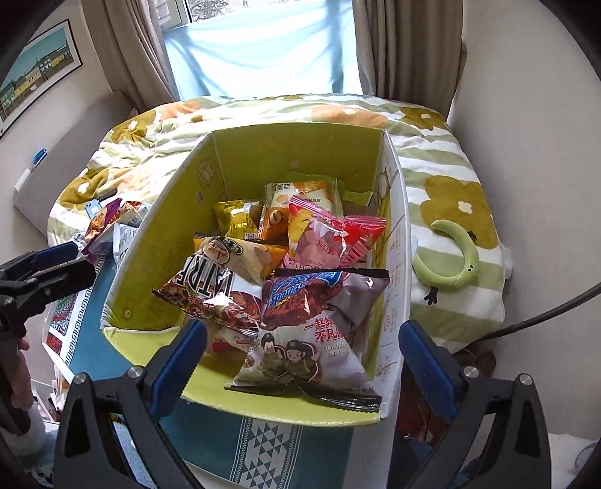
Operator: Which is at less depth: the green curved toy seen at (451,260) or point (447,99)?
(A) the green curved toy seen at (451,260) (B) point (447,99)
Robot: (A)
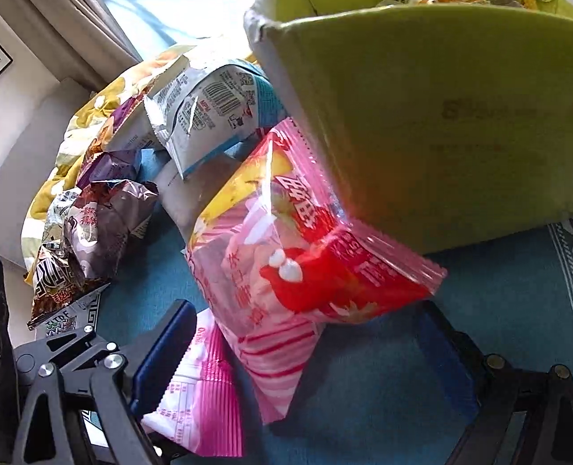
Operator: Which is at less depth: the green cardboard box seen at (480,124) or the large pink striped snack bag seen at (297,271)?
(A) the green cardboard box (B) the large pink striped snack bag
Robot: (A)
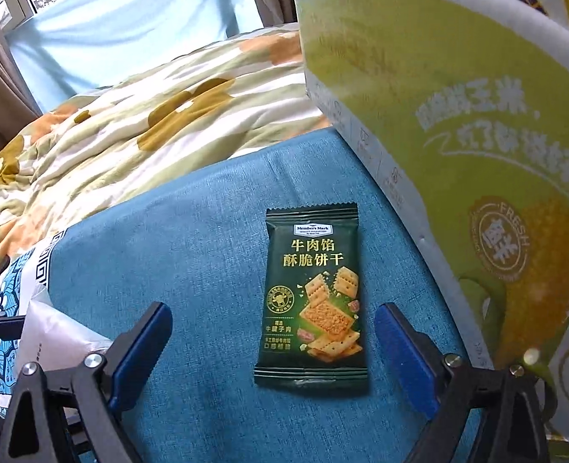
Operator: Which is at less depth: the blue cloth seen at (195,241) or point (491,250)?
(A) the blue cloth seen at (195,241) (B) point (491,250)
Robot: (B)
